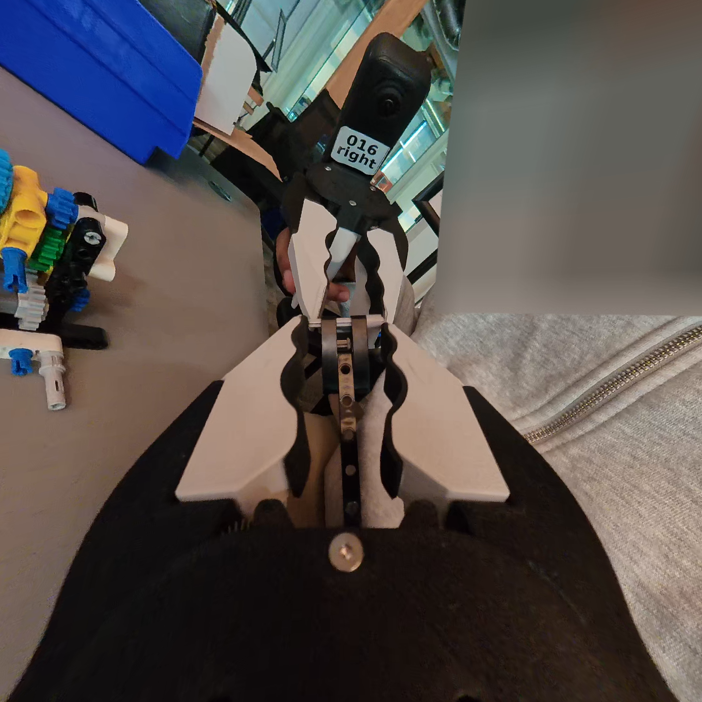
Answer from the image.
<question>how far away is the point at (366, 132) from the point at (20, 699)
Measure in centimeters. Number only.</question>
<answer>27.1</answer>
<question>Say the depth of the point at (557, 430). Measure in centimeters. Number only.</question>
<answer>16.7</answer>
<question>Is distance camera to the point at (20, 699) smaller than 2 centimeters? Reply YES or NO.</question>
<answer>NO</answer>
